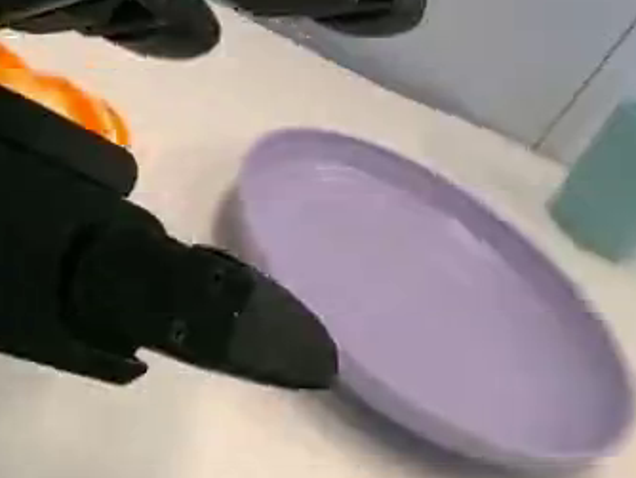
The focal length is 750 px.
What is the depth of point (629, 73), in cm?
55.0
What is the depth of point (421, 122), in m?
0.53
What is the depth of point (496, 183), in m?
0.50
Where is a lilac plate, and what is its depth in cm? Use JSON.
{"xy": [469, 339], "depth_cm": 32.4}
